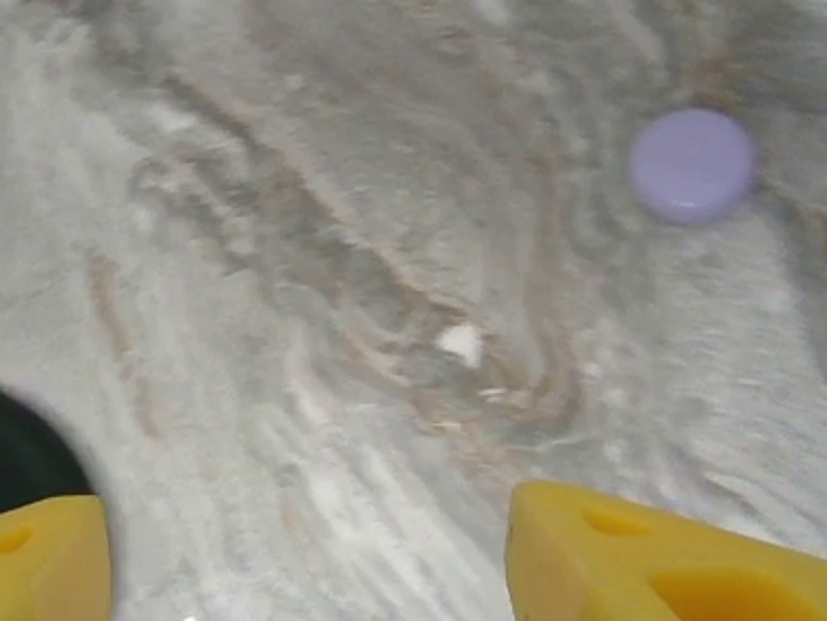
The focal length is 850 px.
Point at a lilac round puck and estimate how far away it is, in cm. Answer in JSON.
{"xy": [693, 161], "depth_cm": 34.9}
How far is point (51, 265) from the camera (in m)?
0.51
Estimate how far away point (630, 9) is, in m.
0.41
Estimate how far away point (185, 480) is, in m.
0.41
